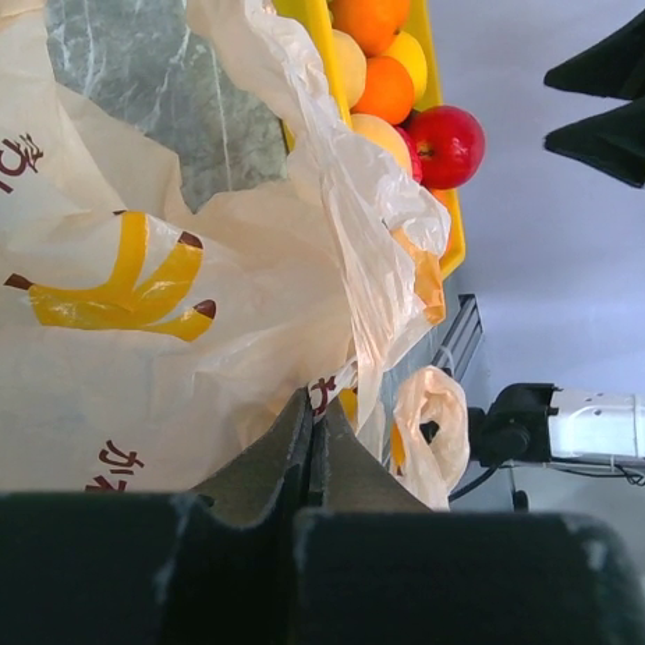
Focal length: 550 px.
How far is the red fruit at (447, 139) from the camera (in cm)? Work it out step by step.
Actual span ≈ 7.6 cm
Endpoints: (438, 106), (461, 185)
Apparent span = √((461 - 438)² + (185 - 106)²) = 82 px
Depth = focal length × actual span / apparent span = 550 × 7.6 / 82 = 51.0 cm
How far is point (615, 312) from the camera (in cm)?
79.2
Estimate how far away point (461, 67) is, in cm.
71.2
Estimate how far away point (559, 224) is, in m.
0.76
